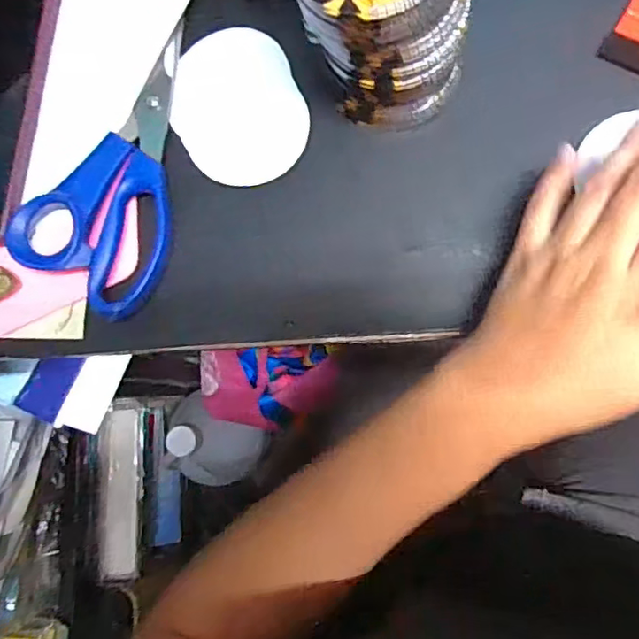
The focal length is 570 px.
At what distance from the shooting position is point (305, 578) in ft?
0.986

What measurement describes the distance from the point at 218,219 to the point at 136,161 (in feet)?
0.194

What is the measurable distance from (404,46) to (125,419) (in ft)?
2.205

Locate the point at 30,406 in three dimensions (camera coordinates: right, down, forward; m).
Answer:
(-0.238, 0.071, 0.488)

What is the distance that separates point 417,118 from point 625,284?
0.153 m

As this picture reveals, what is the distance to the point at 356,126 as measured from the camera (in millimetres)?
333

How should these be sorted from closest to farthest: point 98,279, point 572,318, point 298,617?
point 572,318 → point 298,617 → point 98,279

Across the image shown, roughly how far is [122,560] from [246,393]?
283 mm

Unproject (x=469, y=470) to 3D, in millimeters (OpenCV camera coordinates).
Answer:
(70, 70, 268)

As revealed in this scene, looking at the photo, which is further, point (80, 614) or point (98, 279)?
point (80, 614)

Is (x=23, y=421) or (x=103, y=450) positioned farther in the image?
(x=103, y=450)

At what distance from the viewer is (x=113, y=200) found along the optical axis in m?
0.335

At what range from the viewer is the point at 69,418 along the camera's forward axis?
1.570 feet

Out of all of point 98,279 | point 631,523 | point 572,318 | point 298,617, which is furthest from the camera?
point 631,523

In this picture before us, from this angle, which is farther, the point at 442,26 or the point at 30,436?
the point at 30,436

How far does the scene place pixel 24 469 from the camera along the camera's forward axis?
1.750 feet

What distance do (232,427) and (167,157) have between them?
46.3 centimetres

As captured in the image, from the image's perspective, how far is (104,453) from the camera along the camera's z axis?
792 mm

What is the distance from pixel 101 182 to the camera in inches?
13.28

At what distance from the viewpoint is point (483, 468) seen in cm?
26.5

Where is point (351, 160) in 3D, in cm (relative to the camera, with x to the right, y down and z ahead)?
(1.9, -9.4, 33.5)

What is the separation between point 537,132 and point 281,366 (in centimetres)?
48.8

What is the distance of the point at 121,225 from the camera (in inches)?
13.38
